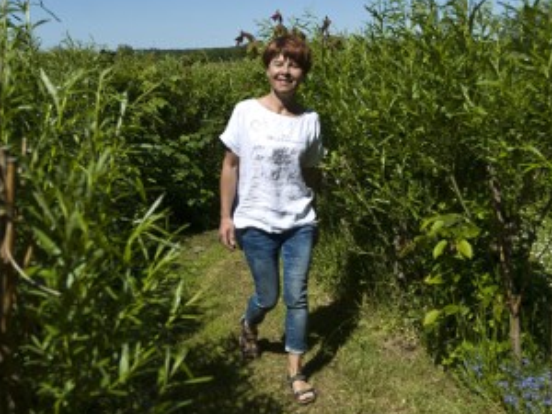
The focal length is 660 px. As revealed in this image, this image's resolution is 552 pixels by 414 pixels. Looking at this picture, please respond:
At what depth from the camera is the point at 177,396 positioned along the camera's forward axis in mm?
4012

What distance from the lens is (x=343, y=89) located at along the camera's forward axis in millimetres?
5646

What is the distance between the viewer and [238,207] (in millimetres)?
3939

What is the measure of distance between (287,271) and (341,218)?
2.40 metres

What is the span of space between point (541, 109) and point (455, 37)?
3.17ft

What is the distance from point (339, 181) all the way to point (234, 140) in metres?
1.94

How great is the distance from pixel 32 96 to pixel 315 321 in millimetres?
3173

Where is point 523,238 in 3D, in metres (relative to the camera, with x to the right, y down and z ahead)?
(1.55, 0.20, 4.08)

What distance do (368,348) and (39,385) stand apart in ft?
9.99

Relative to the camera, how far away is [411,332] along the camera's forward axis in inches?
184

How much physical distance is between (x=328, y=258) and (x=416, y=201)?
1946 millimetres

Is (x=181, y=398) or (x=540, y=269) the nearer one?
(x=181, y=398)

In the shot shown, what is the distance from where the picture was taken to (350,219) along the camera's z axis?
6076 mm

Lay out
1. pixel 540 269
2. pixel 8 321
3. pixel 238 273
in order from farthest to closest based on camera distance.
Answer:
1. pixel 238 273
2. pixel 540 269
3. pixel 8 321

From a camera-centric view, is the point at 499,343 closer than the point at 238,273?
Yes

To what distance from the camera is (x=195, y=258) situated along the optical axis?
7.63 meters

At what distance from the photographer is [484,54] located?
3754 millimetres

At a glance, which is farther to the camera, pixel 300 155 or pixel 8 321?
pixel 300 155

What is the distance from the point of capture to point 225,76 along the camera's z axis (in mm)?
10175

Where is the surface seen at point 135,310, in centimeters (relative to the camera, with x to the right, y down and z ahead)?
(-43, 32, 201)

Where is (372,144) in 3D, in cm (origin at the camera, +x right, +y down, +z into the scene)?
(68, -43, 465)

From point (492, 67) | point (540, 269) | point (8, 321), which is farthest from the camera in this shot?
point (540, 269)

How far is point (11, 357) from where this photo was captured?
1.85 meters
